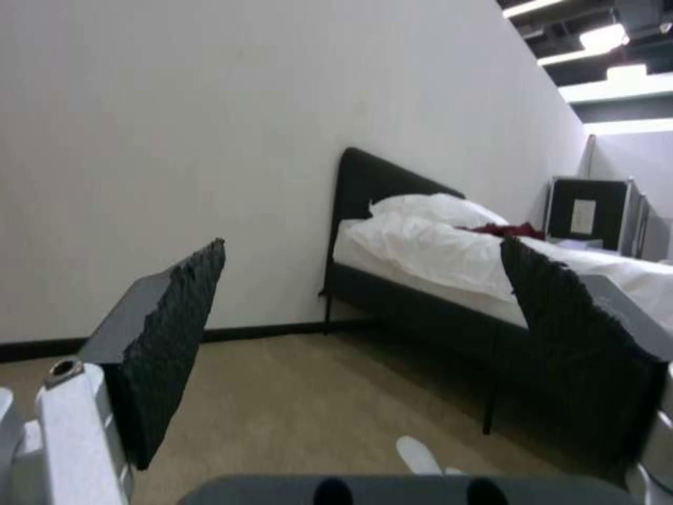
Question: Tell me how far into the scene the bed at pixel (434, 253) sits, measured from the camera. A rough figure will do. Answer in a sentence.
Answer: The range from the camera to the bed at pixel (434, 253) is 1.4 m.

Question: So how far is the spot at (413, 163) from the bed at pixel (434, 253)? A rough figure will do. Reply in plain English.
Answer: Straight-line distance, the spot at (413, 163) to the bed at pixel (434, 253): 1.0 m.

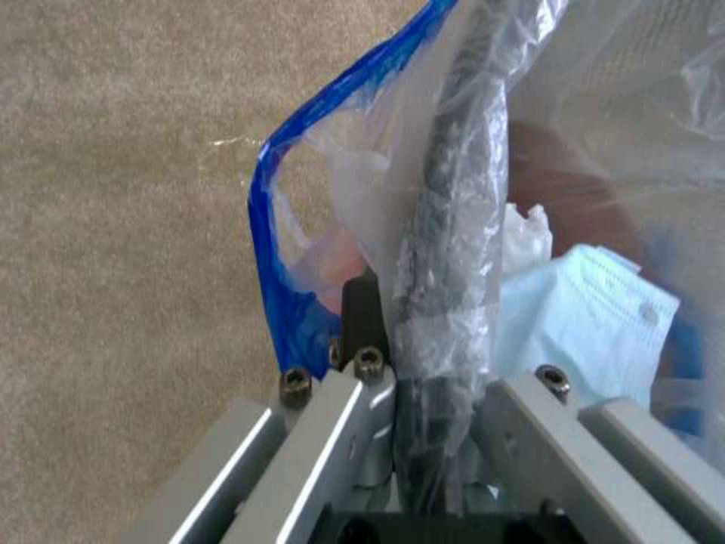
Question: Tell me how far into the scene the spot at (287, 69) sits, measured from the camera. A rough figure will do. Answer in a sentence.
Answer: The range from the camera to the spot at (287, 69) is 0.5 m.

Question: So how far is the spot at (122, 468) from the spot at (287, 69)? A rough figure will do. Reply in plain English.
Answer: Straight-line distance, the spot at (122, 468) to the spot at (287, 69): 0.4 m.

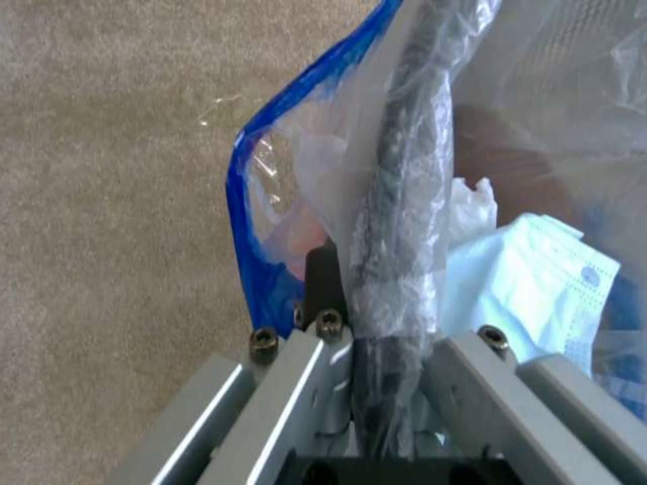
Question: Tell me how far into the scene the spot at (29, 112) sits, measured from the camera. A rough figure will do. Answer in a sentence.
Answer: The range from the camera to the spot at (29, 112) is 0.4 m.

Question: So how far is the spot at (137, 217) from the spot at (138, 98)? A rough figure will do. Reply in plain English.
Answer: Straight-line distance, the spot at (137, 217) to the spot at (138, 98): 0.1 m.

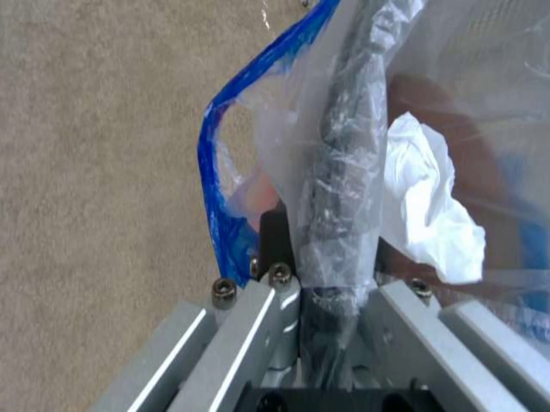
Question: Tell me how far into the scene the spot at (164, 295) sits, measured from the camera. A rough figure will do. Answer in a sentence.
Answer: The range from the camera to the spot at (164, 295) is 0.4 m.

